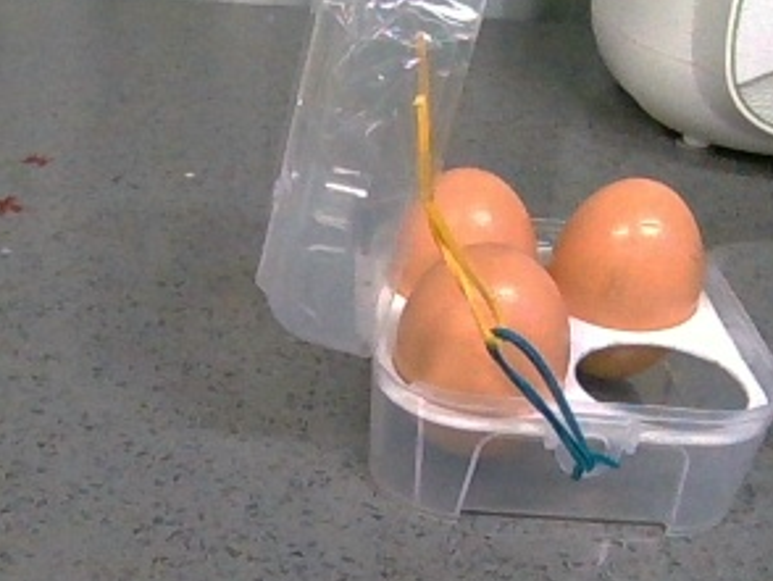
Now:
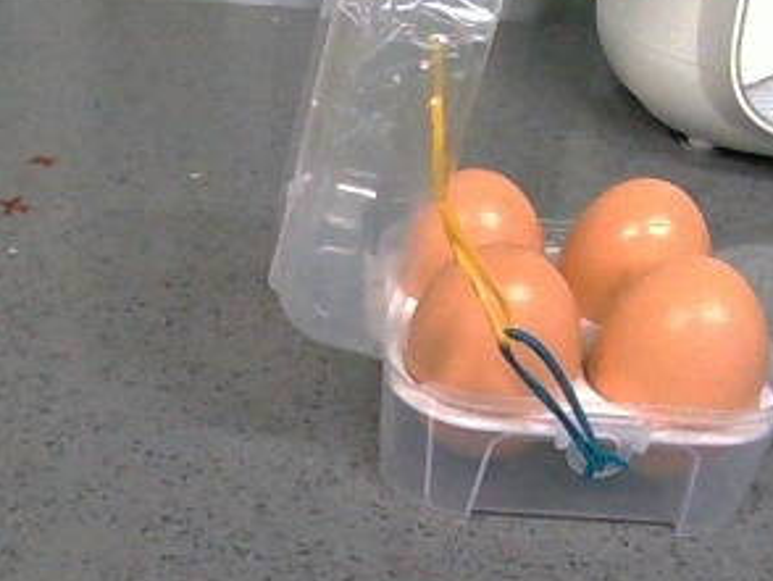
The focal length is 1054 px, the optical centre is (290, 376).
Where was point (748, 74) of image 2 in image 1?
[742, 73]
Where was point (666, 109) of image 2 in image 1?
[661, 107]
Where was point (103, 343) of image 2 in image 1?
[96, 343]
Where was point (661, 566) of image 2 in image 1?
[654, 566]
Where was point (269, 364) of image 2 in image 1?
[262, 364]
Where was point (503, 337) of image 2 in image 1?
[490, 337]
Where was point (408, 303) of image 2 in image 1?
[397, 302]
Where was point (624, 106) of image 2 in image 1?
[619, 104]
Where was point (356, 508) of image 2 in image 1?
[348, 509]
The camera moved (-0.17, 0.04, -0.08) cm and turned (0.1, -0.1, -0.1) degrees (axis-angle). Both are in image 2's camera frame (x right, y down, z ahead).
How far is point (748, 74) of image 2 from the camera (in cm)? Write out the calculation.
Match in image 1: (742, 73)
Lens distortion: small
Without the rotation = (742, 73) rotated by (-0.1, 0.1, 0.1) degrees = (744, 76)
Disparity in x = 744 − 748 = -4 px, too small to triangulate
Depth ≈ 43.9 cm
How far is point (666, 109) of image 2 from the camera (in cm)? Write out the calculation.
Match in image 1: (661, 107)
Lens distortion: small
Without the rotation = (661, 107) rotated by (-0.1, 0.1, 0.1) degrees = (663, 109)
Disparity in x = 663 − 666 = -3 px, too small to triangulate
Depth ≈ 49.5 cm
